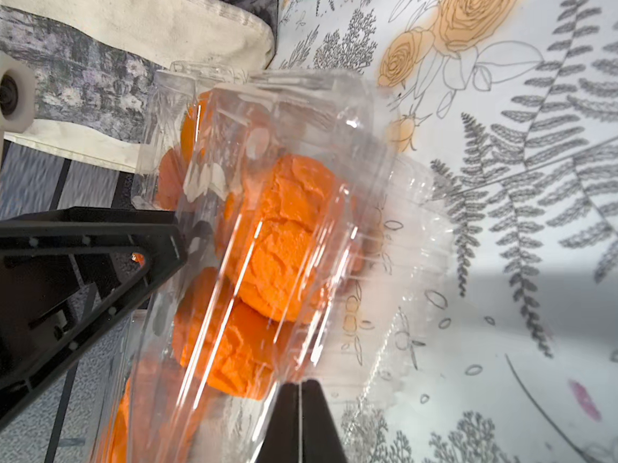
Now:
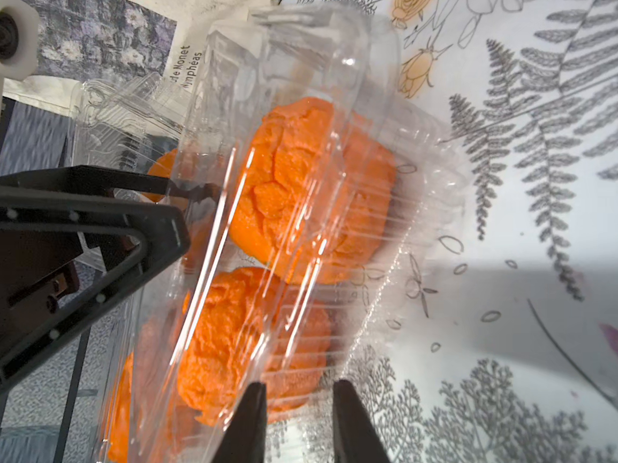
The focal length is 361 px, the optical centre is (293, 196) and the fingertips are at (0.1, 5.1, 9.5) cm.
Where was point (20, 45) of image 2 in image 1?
[20, 102]
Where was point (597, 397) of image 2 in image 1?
[569, 450]
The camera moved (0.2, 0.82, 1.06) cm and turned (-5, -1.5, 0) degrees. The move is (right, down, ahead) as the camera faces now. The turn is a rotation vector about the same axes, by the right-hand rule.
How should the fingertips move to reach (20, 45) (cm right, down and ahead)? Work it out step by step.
Match in image 1: (20, 102)
Lens distortion: small, but non-square pixels can throw off triangulation
Depth by eye ≈ 16.2 cm
Right of the camera ≈ -12.3 cm
Down from the camera ≈ -6.4 cm
Offset = (right, down, depth) − fingertips = (-12.3, -6.4, 16.2) − (0.1, 5.1, 9.5) = (-12.4, -11.5, 6.7) cm
Between the fingers? no
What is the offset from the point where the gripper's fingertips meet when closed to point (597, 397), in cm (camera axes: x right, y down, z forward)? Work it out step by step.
Match in image 1: (569, 450)
Lens distortion: small
Without the rotation = (569, 450) rotated by (5, 1.5, 0) degrees = (568, 410)
Disparity in x = 568 − 597 = -29 px
Pixels from centre = 568 − 293 = 275 px
Depth = (focal length × move right − pixels from centre × move ahead) / disparity = (361 × 0.2 − 275 × 1.06) / (-29) = (72.2 − 291.5) / (-29) = -219.3 / (-29) = 7.6 cm
Right of the camera ≈ 6.4 cm
Down from the camera ≈ 4.0 cm
Offset = (right, down, depth) − fingertips = (6.4, 4.0, 7.6) − (0.1, 5.1, 9.5) = (6.3, -1.1, -1.9) cm
Between the fingers? no
